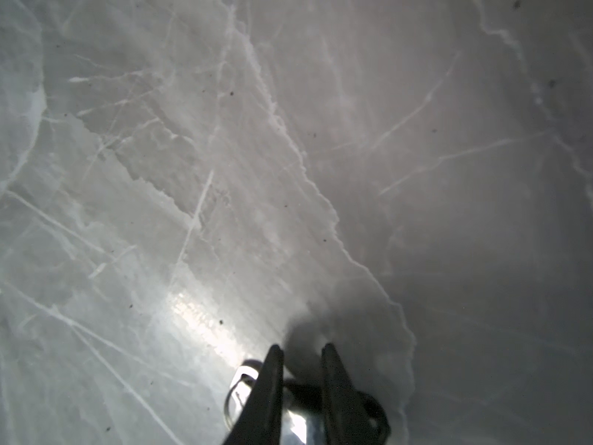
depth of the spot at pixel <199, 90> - 4.3 in
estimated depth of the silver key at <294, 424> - 3.8 in
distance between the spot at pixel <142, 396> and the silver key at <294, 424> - 2.7 in
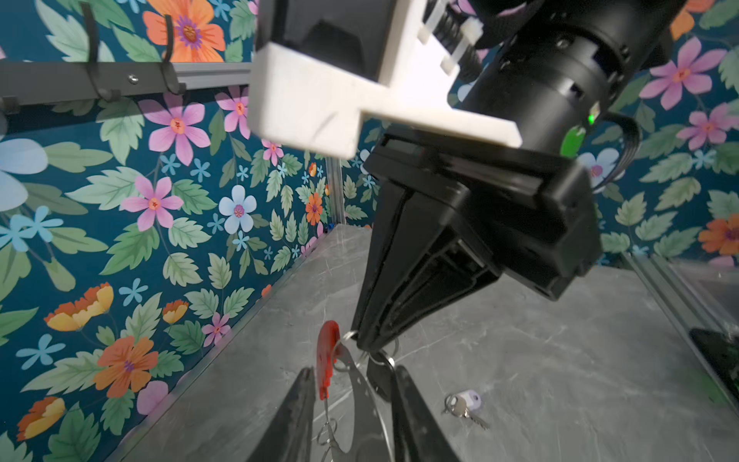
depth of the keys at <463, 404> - 13.8 in
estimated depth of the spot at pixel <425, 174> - 4.4 in
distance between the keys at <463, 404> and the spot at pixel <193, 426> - 14.5 in
